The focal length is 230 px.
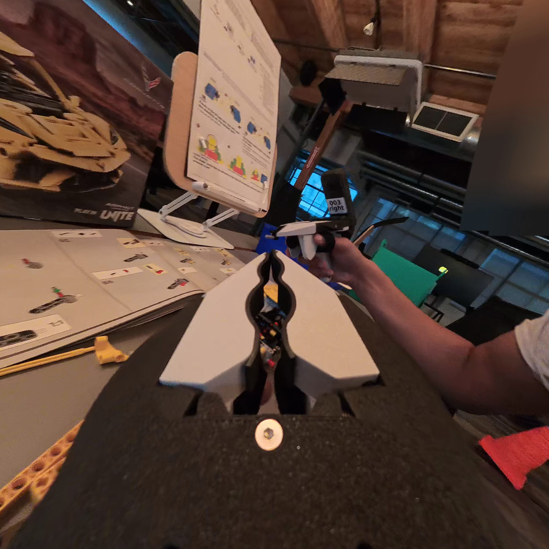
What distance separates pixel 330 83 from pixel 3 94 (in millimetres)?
869

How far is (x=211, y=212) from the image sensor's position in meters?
2.602

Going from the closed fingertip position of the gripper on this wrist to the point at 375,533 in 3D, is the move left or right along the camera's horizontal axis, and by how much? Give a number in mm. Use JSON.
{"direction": "right", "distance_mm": 17}

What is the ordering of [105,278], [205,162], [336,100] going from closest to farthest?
1. [105,278]
2. [205,162]
3. [336,100]

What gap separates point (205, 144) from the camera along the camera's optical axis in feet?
1.492

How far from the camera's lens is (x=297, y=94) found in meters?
4.493

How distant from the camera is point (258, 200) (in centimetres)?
63.6

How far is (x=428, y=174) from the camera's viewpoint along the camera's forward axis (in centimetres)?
494.4

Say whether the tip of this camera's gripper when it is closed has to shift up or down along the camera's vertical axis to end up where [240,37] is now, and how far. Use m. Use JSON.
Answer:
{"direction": "up", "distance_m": 0.507}

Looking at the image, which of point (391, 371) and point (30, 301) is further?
point (30, 301)

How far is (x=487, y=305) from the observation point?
51.01 inches

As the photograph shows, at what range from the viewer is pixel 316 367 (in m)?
0.068

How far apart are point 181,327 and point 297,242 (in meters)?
0.325

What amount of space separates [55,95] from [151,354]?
14.86 inches

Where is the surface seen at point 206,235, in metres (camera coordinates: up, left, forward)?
(0.107, 0.186, 0.631)

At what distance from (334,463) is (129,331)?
0.240 metres

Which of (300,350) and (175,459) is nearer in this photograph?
(175,459)

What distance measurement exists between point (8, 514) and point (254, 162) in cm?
64.3

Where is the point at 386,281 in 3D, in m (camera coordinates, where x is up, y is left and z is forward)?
(-0.013, -0.198, 0.406)

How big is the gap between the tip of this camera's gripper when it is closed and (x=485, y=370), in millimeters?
377

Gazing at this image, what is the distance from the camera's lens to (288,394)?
239 millimetres

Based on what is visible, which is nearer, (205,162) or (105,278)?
(105,278)

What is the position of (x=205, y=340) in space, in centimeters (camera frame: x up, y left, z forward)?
(-2.2, 2.3, 7.6)

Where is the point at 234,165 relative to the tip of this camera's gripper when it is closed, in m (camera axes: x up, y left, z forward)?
(0.239, 0.094, 0.385)

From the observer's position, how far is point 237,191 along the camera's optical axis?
560mm

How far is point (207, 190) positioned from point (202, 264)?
15.2 centimetres

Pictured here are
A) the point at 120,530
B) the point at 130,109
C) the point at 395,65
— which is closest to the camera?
the point at 120,530
